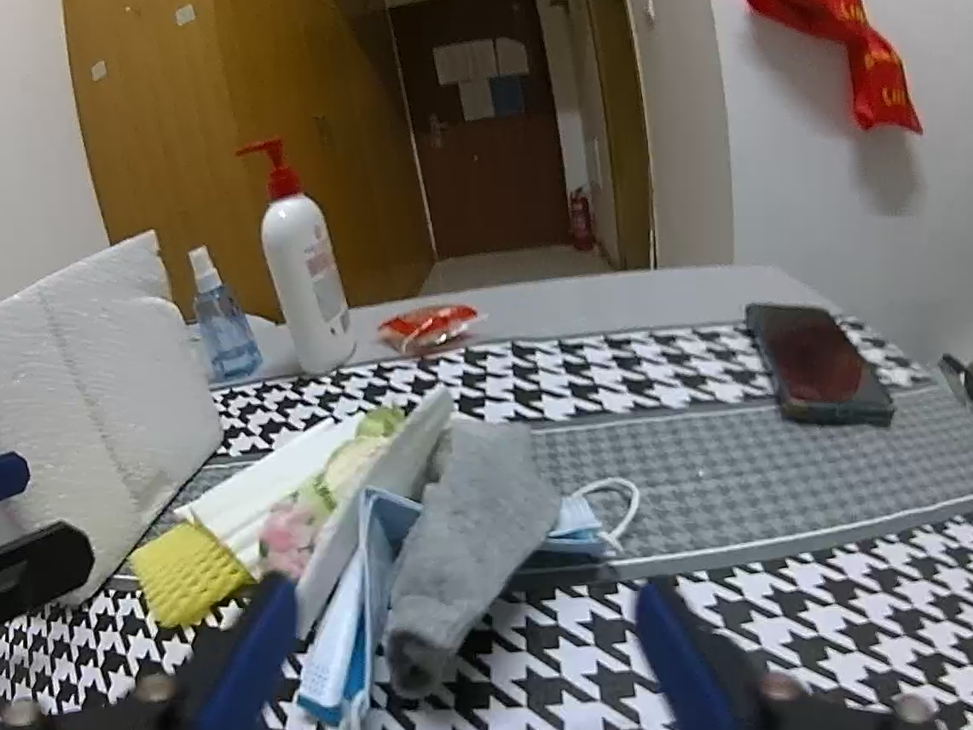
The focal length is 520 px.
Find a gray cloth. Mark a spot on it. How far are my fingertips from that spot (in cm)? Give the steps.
Where the fingertips would meet: at (469, 585), depth: about 12.9 cm
Gray cloth: at (489, 509), depth: about 17.0 cm
Forward = object depth - fingertip depth = 17.0 - 12.9 = 4.1 cm
Right of the fingertips: about 0.7 cm
Down from the fingertips: about -1.4 cm
Total distance = sqrt(forward^2 + right^2 + down^2) = sqrt(4.1^2 + 0.7^2 + (-1.4)^2) = 4.4 cm
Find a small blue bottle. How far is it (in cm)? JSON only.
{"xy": [224, 328], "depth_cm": 43.8}
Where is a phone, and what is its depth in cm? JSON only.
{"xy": [826, 382], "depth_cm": 26.2}
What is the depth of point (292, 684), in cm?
17.7
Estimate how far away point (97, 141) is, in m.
1.153
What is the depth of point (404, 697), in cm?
15.8
